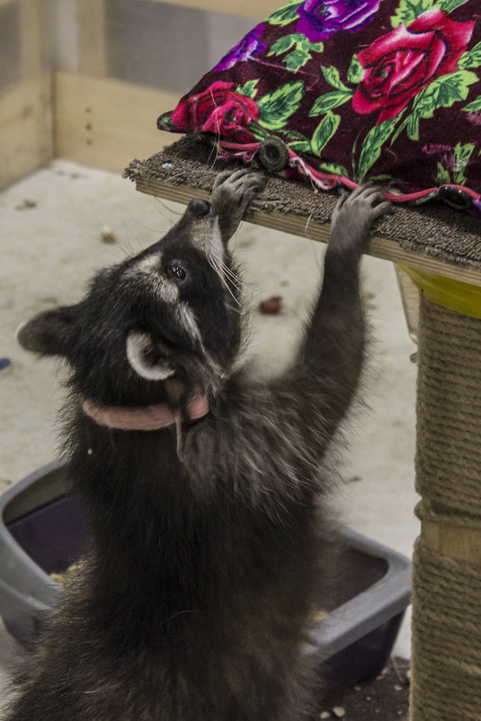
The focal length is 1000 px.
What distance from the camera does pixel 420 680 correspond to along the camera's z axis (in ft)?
7.61

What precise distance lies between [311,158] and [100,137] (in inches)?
143

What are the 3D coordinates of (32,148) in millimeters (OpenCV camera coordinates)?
(-1132, -1154, 5438)

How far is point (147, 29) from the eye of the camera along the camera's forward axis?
5.03m

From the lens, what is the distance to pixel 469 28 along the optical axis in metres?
1.88

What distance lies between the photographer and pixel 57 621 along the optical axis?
227 cm

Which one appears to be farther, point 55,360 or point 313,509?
point 55,360

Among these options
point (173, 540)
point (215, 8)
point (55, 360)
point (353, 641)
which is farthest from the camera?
point (215, 8)

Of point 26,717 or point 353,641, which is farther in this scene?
point 353,641

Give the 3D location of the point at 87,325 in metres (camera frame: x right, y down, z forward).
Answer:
(-0.30, -0.07, 1.99)

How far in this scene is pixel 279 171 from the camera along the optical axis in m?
2.01

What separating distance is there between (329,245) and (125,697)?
97 centimetres

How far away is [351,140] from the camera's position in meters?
1.91

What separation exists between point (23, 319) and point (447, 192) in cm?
274

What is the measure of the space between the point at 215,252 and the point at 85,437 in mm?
458

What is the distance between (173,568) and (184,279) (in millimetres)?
570

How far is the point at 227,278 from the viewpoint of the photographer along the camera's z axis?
6.73 ft

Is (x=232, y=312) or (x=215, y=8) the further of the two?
(x=215, y=8)

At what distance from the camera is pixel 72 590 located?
7.63 feet

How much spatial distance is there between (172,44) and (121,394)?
11.5ft

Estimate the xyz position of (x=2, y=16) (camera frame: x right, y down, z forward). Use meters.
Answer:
(-1.25, -1.80, 5.22)

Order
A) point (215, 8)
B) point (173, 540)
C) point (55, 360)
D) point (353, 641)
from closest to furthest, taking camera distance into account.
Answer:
1. point (173, 540)
2. point (353, 641)
3. point (55, 360)
4. point (215, 8)

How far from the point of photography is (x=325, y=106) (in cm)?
197
